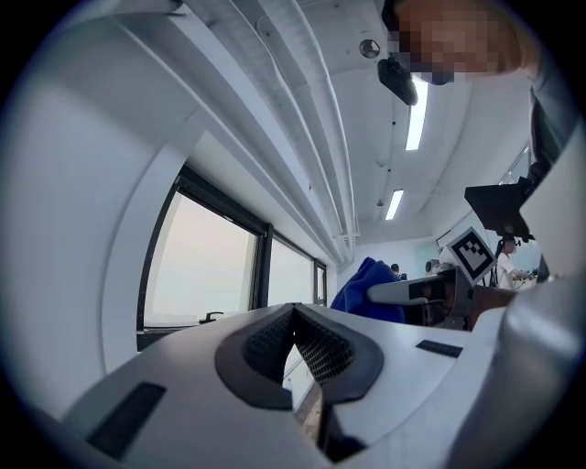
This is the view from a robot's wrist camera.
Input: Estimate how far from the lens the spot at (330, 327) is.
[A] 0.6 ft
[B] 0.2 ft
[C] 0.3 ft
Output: [B]
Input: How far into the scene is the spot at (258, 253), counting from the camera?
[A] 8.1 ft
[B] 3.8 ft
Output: [B]
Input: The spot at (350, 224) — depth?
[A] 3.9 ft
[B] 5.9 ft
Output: [B]
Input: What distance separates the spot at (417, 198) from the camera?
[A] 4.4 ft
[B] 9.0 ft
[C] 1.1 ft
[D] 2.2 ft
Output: [B]
